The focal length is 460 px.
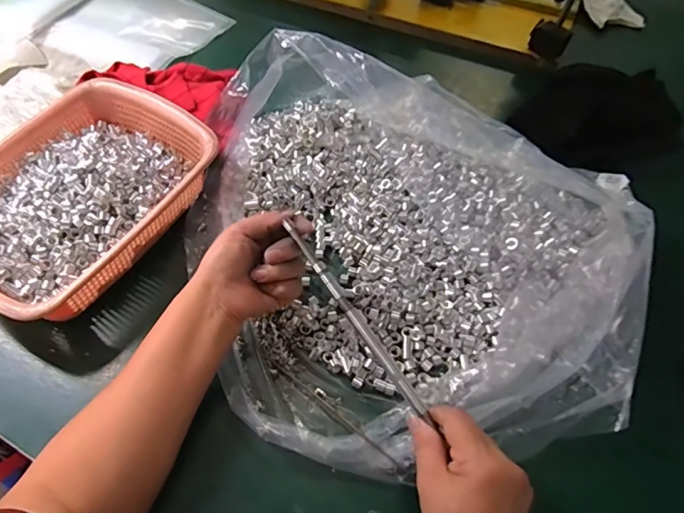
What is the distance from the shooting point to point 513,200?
21.49 inches

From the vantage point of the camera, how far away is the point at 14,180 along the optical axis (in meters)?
0.483

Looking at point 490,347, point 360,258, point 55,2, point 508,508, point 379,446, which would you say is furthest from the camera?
point 55,2

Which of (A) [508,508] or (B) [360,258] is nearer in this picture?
(A) [508,508]

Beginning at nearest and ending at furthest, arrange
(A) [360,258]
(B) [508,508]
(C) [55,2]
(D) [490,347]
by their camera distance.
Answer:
(B) [508,508] < (D) [490,347] < (A) [360,258] < (C) [55,2]

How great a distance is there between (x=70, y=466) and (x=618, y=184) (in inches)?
22.33

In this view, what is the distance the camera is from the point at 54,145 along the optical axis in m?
0.511

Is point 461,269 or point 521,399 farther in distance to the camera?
point 461,269

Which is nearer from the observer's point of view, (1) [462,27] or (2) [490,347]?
(2) [490,347]

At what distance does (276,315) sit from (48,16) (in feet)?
2.266

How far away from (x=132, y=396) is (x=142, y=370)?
0.072ft

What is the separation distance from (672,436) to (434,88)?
18.03 inches

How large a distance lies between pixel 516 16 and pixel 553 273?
474mm

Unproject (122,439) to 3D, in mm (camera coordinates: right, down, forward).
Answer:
(-171, 143, 334)

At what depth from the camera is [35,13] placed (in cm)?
72.9

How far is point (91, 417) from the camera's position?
341mm

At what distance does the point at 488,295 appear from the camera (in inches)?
19.74

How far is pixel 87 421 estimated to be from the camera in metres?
0.339

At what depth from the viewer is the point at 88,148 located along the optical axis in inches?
20.11

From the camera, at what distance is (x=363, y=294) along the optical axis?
19.48 inches

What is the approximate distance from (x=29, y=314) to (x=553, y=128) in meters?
0.649

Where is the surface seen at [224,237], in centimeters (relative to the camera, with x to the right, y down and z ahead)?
(-10.7, -1.7, 40.5)

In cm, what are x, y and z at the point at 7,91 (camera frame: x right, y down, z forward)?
(-45.6, -22.5, 57.8)
